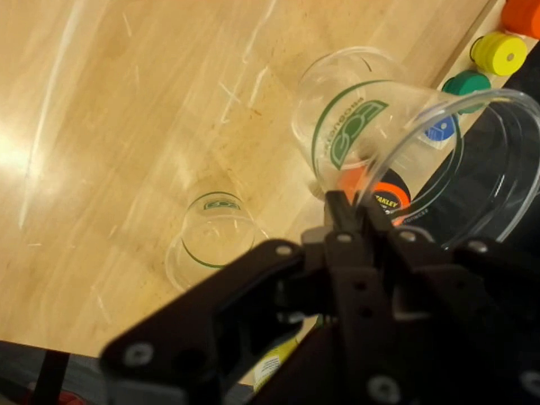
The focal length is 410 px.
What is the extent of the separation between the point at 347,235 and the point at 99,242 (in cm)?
37.6

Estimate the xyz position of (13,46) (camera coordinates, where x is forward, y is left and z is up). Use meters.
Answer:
(0.349, 0.209, 0.127)

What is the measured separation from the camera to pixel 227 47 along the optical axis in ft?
1.219

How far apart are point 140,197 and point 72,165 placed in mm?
68

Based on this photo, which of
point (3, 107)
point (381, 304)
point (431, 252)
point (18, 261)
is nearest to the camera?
point (381, 304)

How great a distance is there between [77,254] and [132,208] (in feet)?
0.263

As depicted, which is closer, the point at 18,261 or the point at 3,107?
the point at 3,107

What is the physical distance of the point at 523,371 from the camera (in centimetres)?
6.8

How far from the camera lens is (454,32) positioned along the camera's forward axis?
1.298ft

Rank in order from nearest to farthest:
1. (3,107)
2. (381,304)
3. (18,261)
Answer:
1. (381,304)
2. (3,107)
3. (18,261)

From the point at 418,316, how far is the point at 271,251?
4.2cm

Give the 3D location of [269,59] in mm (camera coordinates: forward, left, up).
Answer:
(381, 0, 131)

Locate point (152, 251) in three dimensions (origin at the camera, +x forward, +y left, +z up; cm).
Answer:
(45.6, 12.8, -5.3)

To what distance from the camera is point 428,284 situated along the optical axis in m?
0.096

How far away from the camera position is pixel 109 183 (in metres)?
0.413

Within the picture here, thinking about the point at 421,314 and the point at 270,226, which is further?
the point at 270,226

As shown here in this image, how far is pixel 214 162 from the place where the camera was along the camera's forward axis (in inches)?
16.49

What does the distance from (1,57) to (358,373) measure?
0.396 meters

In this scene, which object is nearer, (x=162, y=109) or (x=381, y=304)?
(x=381, y=304)

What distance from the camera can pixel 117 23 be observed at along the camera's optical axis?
0.352 metres

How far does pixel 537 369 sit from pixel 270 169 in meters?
0.371

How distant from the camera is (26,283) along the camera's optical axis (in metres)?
0.452

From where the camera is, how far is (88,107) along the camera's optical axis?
0.377 meters
